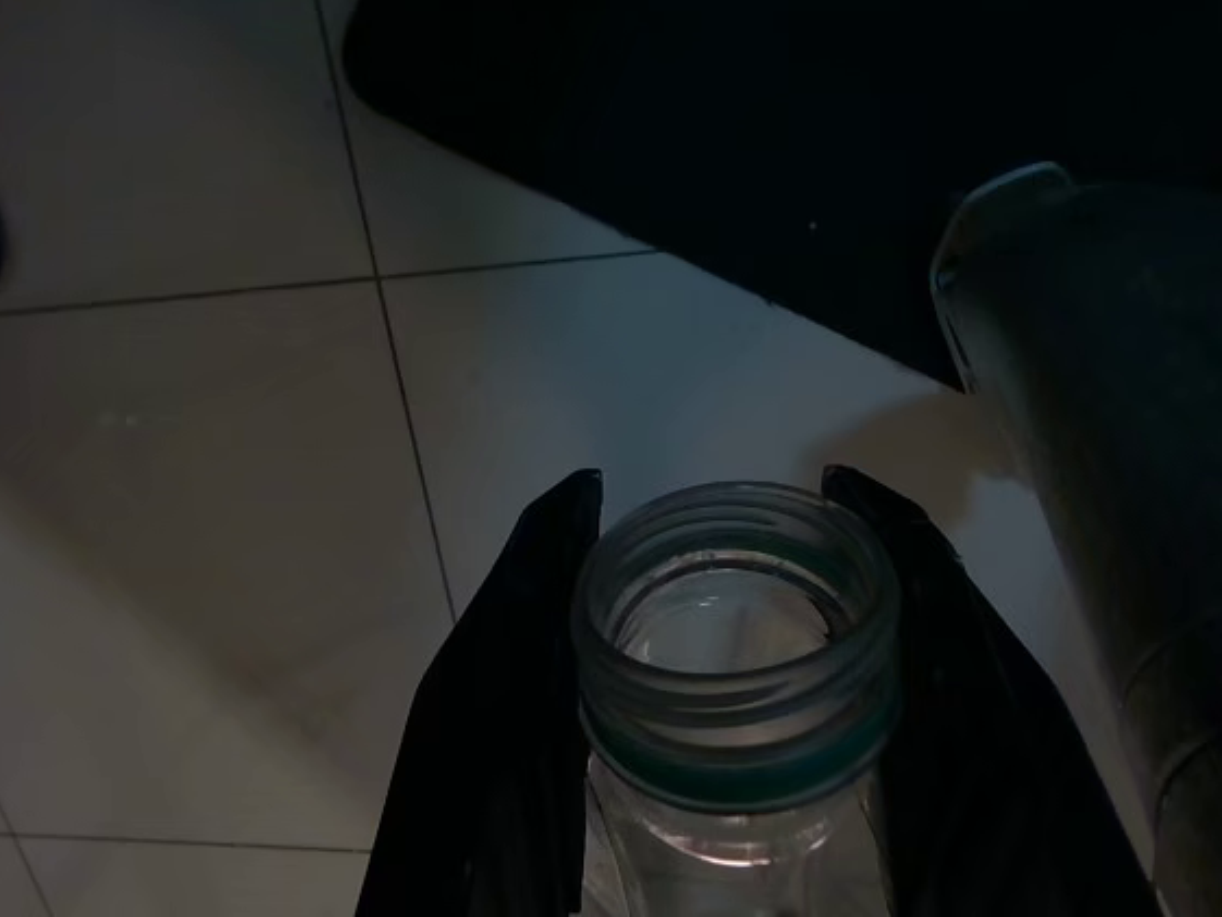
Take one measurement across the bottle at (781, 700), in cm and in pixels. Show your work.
Real size: about 2.6 cm
Endpoints: (582, 700), (898, 700)
Size in pixels = 898 - 582 = 316 px
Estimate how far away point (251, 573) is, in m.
0.82
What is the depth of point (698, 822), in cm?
8.0
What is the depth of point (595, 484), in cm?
11.1
